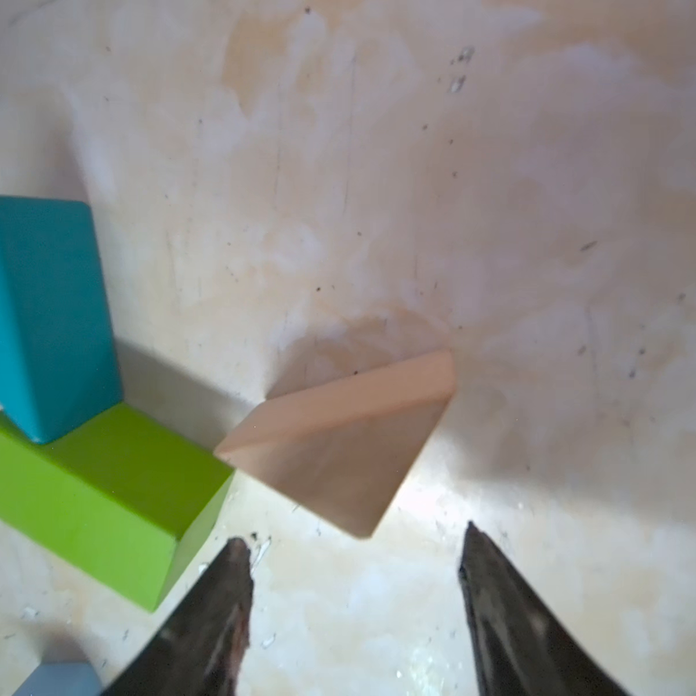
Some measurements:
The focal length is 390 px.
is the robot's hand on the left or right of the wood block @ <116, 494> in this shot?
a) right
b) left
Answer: a) right
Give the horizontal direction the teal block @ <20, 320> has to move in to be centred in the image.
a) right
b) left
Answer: a) right
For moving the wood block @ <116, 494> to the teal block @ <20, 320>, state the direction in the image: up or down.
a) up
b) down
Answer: a) up
